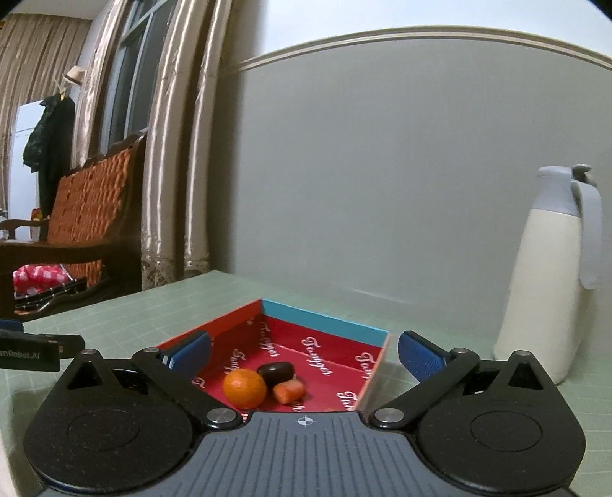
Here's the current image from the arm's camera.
From the lens, the surface at (363, 122) is about 48.1cm away.
Of the two, the surface at (300, 34) and the surface at (231, 330), the farther is the surface at (300, 34).
The camera is separated from the surface at (542, 354) by 23.9cm.
In this photo, of the surface at (256, 361) and the surface at (273, 366), the one closer to the camera is the surface at (273, 366).
The surface at (524, 337) is at a depth of 26.0cm.
The direct distance between the surface at (300, 34) and the surface at (231, 330) works out to 67.4cm.
